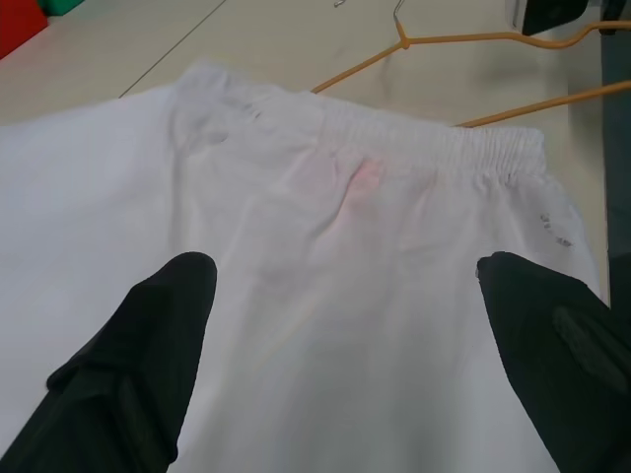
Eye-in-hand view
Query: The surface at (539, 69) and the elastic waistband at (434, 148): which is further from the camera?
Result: surface at (539, 69)
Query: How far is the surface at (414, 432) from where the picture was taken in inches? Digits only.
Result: 6.0
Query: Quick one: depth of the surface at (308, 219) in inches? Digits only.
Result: 8.8
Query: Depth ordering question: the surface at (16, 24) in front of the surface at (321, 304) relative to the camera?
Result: No
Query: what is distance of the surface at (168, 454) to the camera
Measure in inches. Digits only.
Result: 2.7
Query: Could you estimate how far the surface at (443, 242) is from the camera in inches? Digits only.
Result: 8.1
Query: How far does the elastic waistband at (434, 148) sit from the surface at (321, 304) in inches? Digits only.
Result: 5.1
